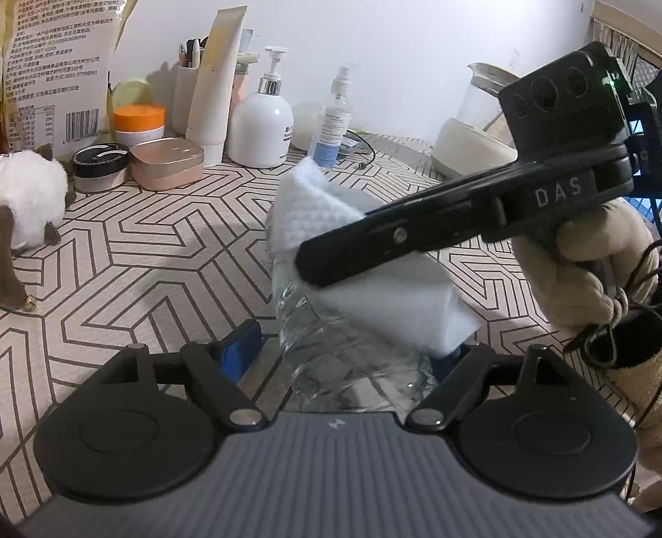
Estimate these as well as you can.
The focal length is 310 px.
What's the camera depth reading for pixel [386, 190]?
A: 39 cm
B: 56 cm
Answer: A
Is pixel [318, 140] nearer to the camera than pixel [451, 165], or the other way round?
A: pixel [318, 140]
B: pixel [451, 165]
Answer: A
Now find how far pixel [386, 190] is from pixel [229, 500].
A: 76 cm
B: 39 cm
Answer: B
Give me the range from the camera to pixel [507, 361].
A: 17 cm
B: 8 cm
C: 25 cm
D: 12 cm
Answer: B
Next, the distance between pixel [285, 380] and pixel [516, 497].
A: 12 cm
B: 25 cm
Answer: A
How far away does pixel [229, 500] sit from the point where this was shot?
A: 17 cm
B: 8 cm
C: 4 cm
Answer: C
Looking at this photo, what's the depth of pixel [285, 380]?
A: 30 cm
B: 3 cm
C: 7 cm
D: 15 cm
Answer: D
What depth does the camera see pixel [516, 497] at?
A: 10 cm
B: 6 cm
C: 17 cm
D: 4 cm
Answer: D
